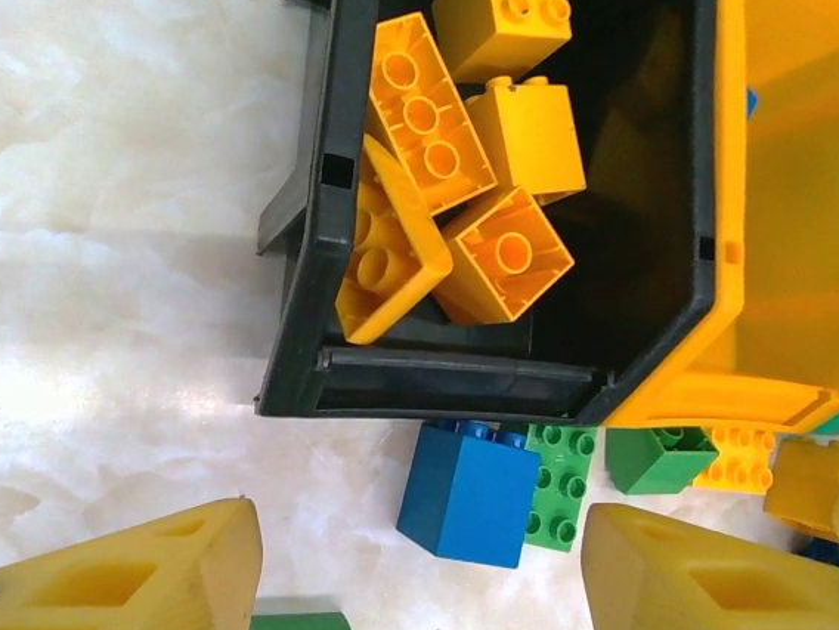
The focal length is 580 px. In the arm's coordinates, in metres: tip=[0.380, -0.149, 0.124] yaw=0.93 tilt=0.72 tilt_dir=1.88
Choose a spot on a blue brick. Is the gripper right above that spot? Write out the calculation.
Blue brick: at (471, 491)
Going straight down, the gripper lands at: (270, 455)
Error right in the picture: about 0.058 m
Error up in the picture: about -0.011 m
Picture right, in the arm's axes = (cos(yaw), sin(yaw)) = (cos(0.93), sin(0.93)) = (0.598, 0.802)
Picture up, in the arm's axes = (-sin(yaw), cos(yaw)) = (-0.802, 0.598)
Move = error right * picture right + error up * picture up = 0.058 * (0.598, 0.802) + (-0.011) * (-0.802, 0.598) = (0.044, 0.040) m
Target = tip + move = (0.380, -0.149) + (0.044, 0.040) = (0.424, -0.109) m
Distance to move = sqrt(0.044^2 + 0.040^2) = 0.059 m
Lined up (within 0.02 m)? 0.059 >= 0.02, so no
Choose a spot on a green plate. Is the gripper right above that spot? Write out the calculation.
Green plate: at (560, 484)
Going straight down, the gripper lands at: (270, 455)
Error right in the picture: about 0.102 m
Error up in the picture: about -0.013 m
Picture right, in the arm's axes = (cos(yaw), sin(yaw)) = (cos(0.93), sin(0.93)) = (0.598, 0.802)
Picture up, in the arm's axes = (-sin(yaw), cos(yaw)) = (-0.802, 0.598)
Move = error right * picture right + error up * picture up = 0.102 * (0.598, 0.802) + (-0.013) * (-0.802, 0.598) = (0.071, 0.074) m
Target = tip + move = (0.380, -0.149) + (0.071, 0.074) = (0.451, -0.075) m
Distance to move = sqrt(0.071^2 + 0.074^2) = 0.103 m
Lined up (within 0.02 m)? 0.103 >= 0.02, so no
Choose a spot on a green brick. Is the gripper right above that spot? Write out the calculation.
Green brick: at (661, 459)
Going straight down, the gripper lands at: (270, 455)
Error right in the picture: about 0.143 m
Error up in the picture: about -0.004 m
Picture right, in the arm's axes = (cos(yaw), sin(yaw)) = (cos(0.93), sin(0.93)) = (0.598, 0.802)
Picture up, in the arm's axes = (-sin(yaw), cos(yaw)) = (-0.802, 0.598)
Move = error right * picture right + error up * picture up = 0.143 * (0.598, 0.802) + (-0.004) * (-0.802, 0.598) = (0.089, 0.112) m
Target = tip + move = (0.380, -0.149) + (0.089, 0.112) = (0.469, -0.037) m
Distance to move = sqrt(0.089^2 + 0.112^2) = 0.143 m
Lined up (within 0.02 m)? 0.143 >= 0.02, so no
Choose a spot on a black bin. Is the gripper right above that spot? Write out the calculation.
Black bin: at (661, 181)
Going straight down, the gripper lands at: (270, 455)
Error right in the picture: about 0.102 m
Error up in the picture: about 0.087 m
Picture right, in the arm's axes = (cos(yaw), sin(yaw)) = (cos(0.93), sin(0.93)) = (0.598, 0.802)
Picture up, in the arm's axes = (-sin(yaw), cos(yaw)) = (-0.802, 0.598)
Move = error right * picture right + error up * picture up = 0.102 * (0.598, 0.802) + 0.087 * (-0.802, 0.598) = (-0.009, 0.134) m
Target = tip + move = (0.380, -0.149) + (-0.009, 0.134) = (0.371, -0.015) m
Distance to move = sqrt((-0.009)^2 + 0.134^2) = 0.134 m
Lined up (within 0.02 m)? 0.134 >= 0.02, so no
